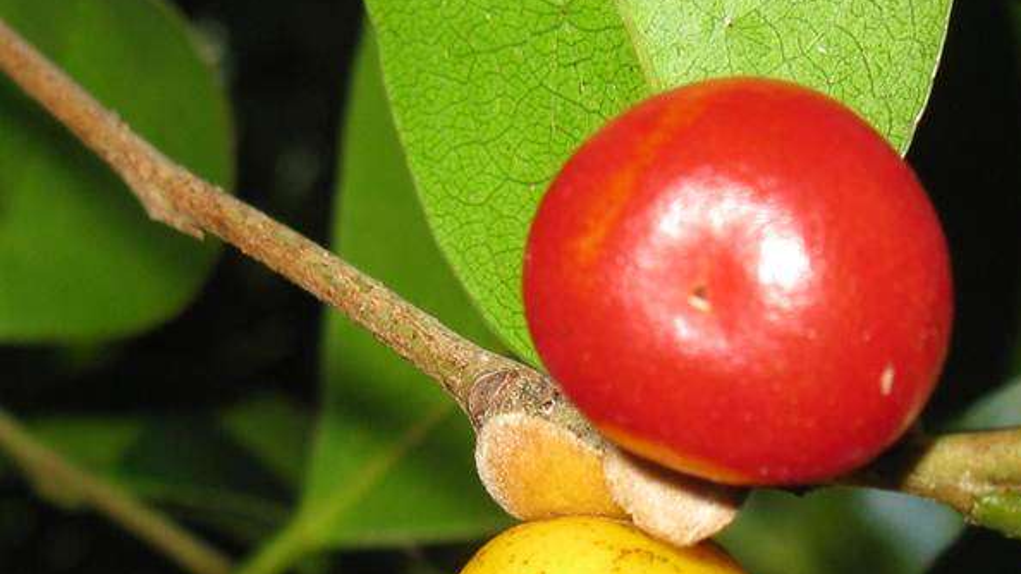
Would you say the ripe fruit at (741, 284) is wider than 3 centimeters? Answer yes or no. no
